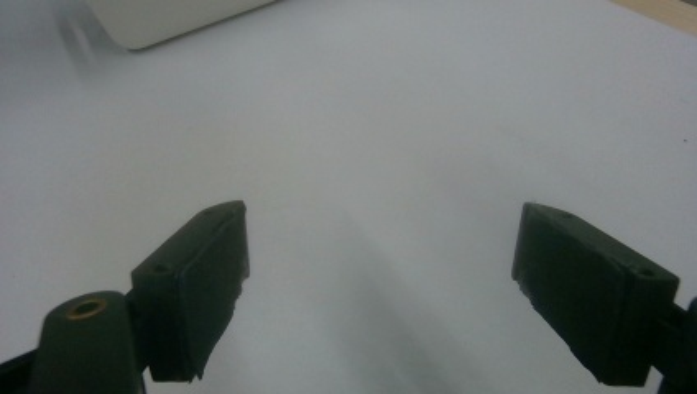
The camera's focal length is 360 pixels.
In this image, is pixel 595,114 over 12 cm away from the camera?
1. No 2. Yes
2. Yes
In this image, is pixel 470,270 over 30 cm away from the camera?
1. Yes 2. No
2. No
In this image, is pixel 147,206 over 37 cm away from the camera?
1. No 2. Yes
1. No
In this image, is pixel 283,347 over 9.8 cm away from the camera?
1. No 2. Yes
2. Yes
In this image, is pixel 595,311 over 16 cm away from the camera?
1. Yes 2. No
2. No
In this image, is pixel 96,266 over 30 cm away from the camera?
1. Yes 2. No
2. No
